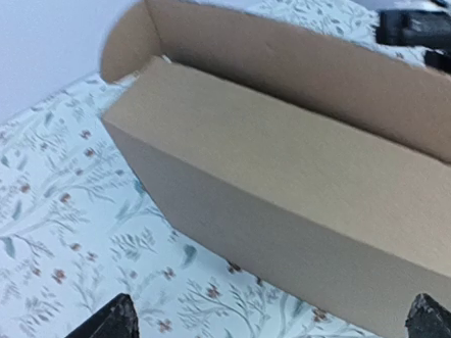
Q1. Gripper needs to go left or right to reach the box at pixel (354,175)?
A1. right

Q2. From the tips of the fingers, how far forward along the approach axis is the box, in inches? Leave out the unit.
A2. 3.5

